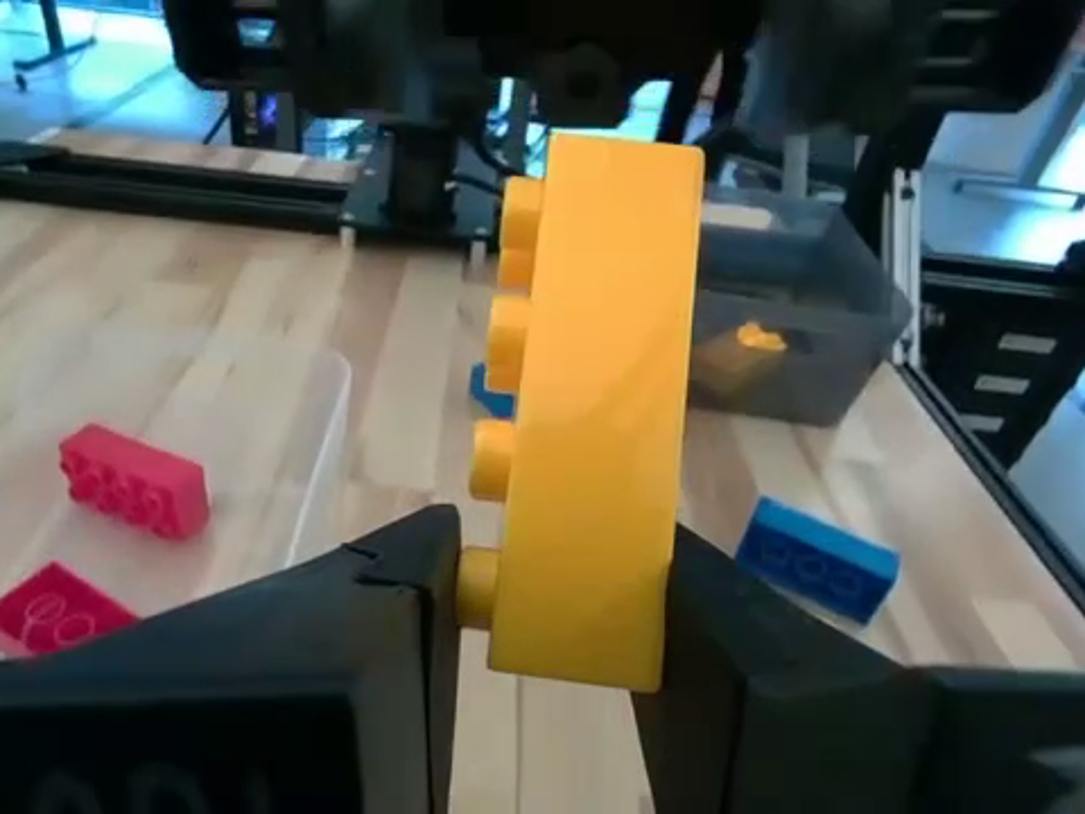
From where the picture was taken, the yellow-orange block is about 9 cm away.
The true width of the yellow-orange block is 2 cm.
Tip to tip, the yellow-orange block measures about 6 cm.
